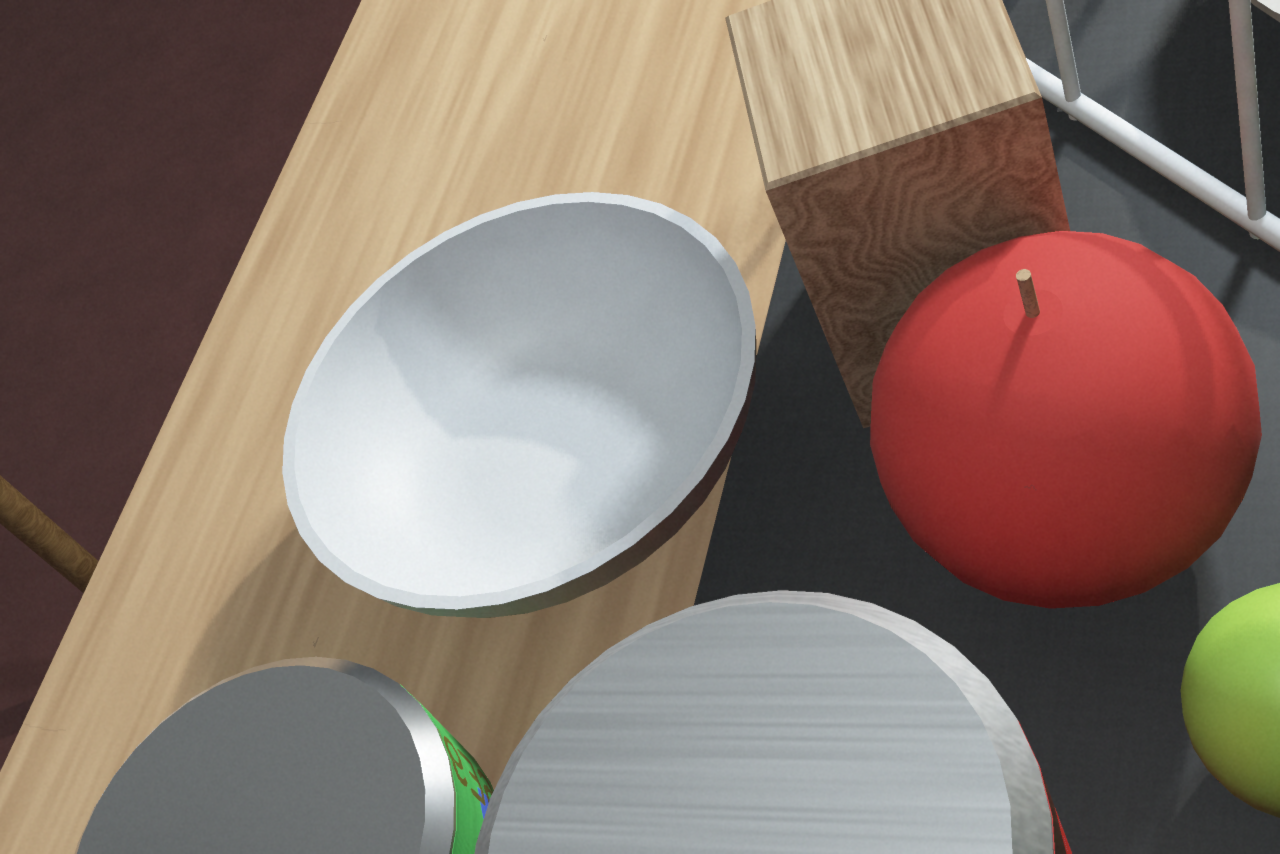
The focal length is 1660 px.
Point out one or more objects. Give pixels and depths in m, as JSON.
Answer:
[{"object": "block", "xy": [891, 152], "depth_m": 0.303}]

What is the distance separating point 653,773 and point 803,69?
16.2cm

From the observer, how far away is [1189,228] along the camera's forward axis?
1.207ft

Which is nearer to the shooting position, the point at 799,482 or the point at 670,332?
the point at 799,482

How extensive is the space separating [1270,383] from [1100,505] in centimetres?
8.1

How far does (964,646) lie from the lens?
0.328m

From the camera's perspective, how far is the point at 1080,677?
316 mm

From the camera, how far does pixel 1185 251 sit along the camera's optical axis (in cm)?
36.5

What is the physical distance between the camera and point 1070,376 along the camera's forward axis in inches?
10.98

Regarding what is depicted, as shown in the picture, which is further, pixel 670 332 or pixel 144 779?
pixel 670 332

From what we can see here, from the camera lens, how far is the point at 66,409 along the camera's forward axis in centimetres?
175.9

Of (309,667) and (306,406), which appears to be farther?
(306,406)

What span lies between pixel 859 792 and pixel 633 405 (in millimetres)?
198

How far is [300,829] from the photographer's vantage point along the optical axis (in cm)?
31.5

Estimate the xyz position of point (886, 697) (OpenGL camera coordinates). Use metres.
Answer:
(0.030, -0.033, -0.204)

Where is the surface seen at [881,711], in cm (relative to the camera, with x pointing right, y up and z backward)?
(3.0, -3.5, -20.3)

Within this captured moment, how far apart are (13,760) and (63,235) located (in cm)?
166.1

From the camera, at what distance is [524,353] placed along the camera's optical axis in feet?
1.337
